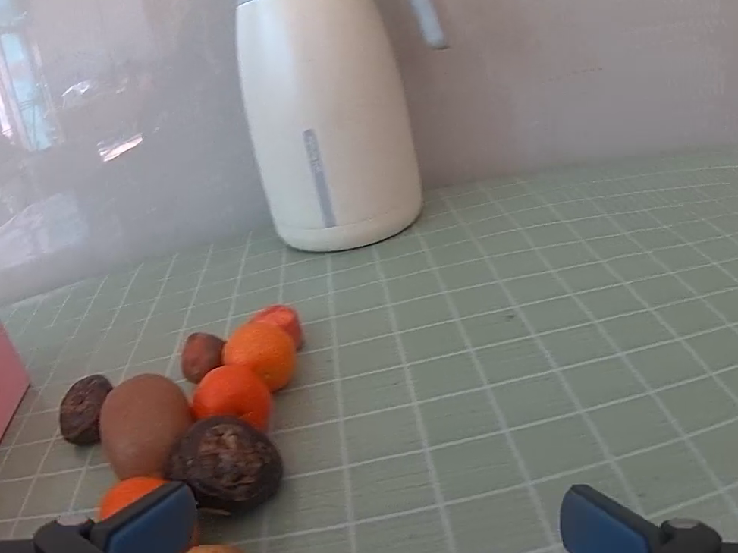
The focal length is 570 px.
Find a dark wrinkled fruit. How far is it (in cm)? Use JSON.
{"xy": [226, 461], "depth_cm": 21.8}
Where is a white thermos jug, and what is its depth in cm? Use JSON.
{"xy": [323, 95], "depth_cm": 37.8}
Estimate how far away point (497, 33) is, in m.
0.473
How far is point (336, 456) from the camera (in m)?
0.256
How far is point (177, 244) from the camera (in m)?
0.562
